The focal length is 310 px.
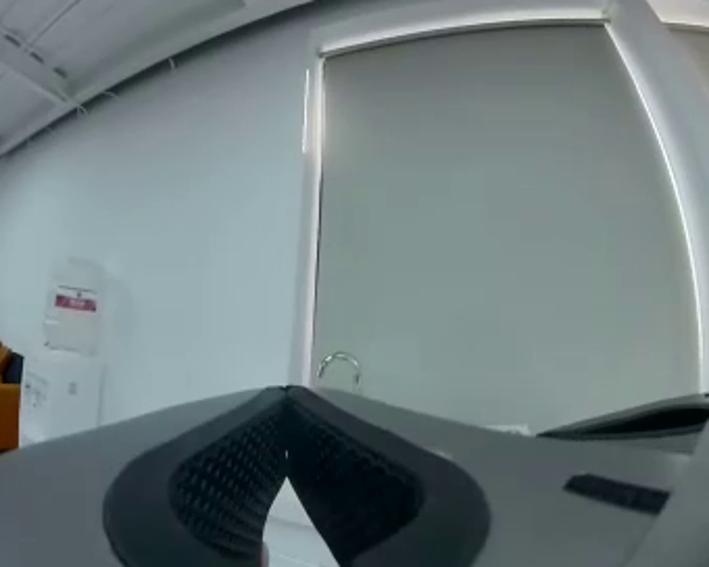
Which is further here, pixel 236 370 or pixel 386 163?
pixel 386 163

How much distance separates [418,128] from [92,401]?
198.0 cm

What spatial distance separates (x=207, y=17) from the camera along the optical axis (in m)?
1.292

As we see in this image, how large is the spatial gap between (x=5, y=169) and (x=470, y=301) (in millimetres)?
4750

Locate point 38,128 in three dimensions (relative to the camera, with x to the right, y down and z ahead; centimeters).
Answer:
(-300.1, -144.5, 183.5)

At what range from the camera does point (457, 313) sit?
3.778ft

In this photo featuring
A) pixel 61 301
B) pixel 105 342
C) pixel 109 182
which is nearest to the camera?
pixel 61 301

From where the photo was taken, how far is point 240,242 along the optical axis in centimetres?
118.7

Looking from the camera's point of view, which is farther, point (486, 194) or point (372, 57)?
point (372, 57)

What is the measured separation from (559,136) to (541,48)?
0.503 metres

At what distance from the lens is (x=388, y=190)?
4.174ft

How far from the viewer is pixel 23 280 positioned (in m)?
1.595

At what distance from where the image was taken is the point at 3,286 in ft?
5.539

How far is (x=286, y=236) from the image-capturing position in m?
1.146

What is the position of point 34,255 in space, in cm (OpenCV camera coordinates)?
(-236.0, -13.0, 160.0)

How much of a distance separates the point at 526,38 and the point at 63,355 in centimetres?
268.2

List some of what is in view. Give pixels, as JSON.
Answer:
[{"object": "faucet", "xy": [336, 370]}]

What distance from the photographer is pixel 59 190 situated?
1.638 meters
